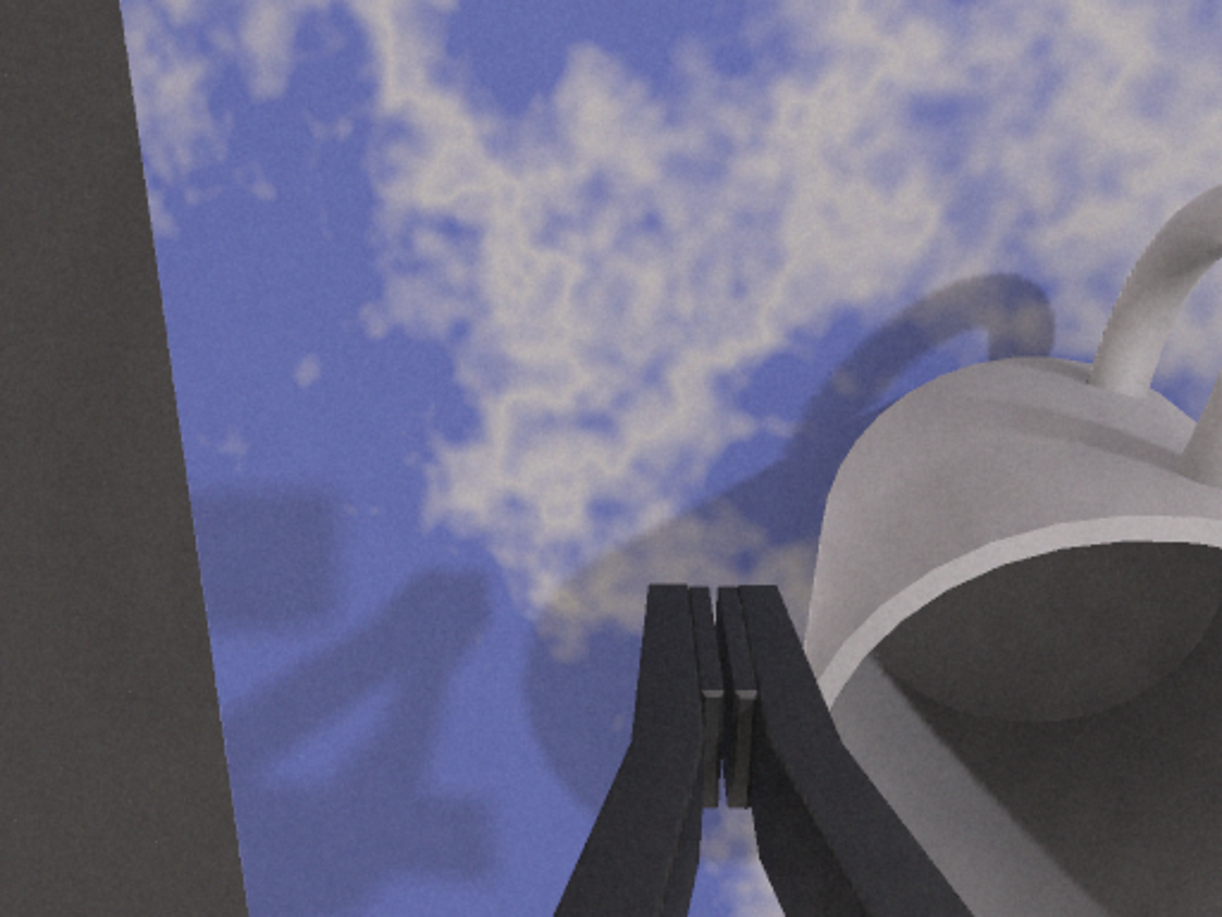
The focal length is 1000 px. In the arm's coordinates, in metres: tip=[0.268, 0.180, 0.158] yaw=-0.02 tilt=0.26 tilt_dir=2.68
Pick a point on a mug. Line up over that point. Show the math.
Mug: pixel (1051, 657)
Spot straight below the gripper: (788, 417)
Error right in the picture ≈ 0.058 m
Error up in the picture ≈ -0.049 m
Picture right, in the arm's axes = (cos(yaw), sin(yaw)) = (cos(-0.02), sin(-0.02)) = (1.000, -0.020)
Picture up, in the arm's axes = (-sin(yaw), cos(yaw)) = (0.020, 1.000)
Move = error right × picture right + error up × picture up = 0.058 × (1.000, -0.020) + (-0.049) × (0.020, 1.000) = (0.057, -0.050) m
New position = tip + move = (0.268, 0.180) + (0.057, -0.050) = (0.325, 0.130) m
Distance to move = √(0.057² + (-0.050)²) = 0.076 m
Lined up already (within 0.02 m)? 0.076 ≥ 0.02, so no
